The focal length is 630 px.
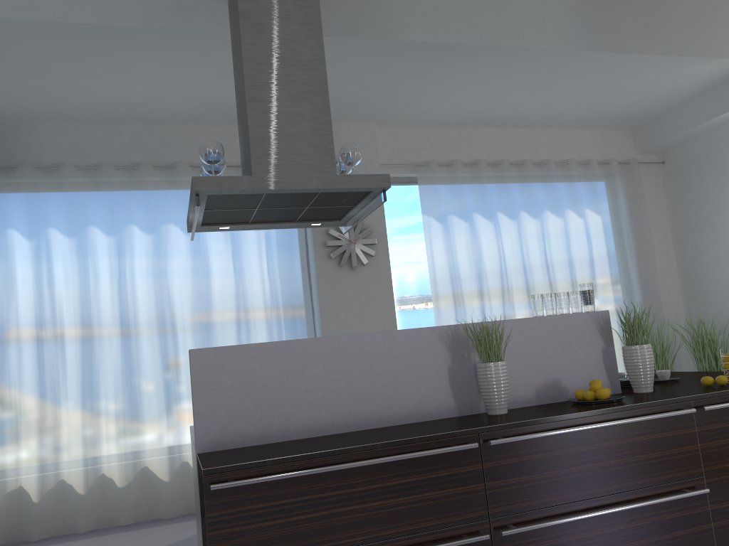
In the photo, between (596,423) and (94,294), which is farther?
(94,294)

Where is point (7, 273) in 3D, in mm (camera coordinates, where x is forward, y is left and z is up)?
(5264, 2977, -3)

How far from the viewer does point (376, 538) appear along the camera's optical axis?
2396mm

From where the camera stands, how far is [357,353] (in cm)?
297

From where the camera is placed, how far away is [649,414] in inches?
112

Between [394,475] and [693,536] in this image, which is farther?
[693,536]

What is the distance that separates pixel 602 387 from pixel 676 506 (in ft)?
1.99

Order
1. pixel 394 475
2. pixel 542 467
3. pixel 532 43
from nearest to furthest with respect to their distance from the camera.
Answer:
1. pixel 394 475
2. pixel 542 467
3. pixel 532 43

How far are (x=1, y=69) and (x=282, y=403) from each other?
11.5ft

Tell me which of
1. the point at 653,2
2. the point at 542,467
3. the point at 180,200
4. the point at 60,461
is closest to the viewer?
the point at 542,467

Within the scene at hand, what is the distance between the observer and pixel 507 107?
6345mm

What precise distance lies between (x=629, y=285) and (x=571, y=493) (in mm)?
4918

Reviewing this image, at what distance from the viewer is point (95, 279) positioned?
17.9ft

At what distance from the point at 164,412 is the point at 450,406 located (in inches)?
126

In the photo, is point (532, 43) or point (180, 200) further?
point (180, 200)

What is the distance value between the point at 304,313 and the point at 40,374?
2260 mm

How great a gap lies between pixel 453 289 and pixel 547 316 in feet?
10.2

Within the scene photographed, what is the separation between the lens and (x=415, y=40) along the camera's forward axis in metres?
4.15

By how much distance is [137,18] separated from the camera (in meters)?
3.56

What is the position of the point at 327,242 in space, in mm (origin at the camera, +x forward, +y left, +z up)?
(5971, 347, 286)

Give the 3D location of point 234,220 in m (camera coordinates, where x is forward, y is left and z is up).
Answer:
(3.63, 0.75, 0.30)

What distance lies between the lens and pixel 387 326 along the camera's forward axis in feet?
19.9

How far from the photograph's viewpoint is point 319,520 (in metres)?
2.34
